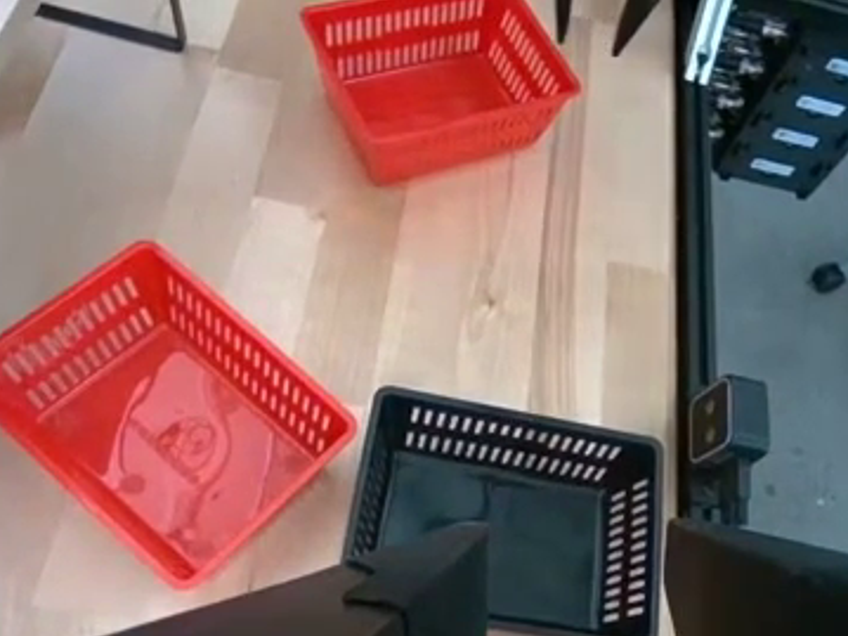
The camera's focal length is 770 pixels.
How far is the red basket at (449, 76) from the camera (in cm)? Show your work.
True size ≈ 15.7 cm
Edges: (329, 100), (551, 42)
Size in the image = sqrt((551 - 329)^2 + (100 - 42)^2) = 229 px
Depth = focal length * true size / size in the image = 770 * 15.7 / 229 = 52.8 cm
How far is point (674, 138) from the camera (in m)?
0.601
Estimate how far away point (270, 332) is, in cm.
46.0
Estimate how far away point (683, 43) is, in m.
0.648
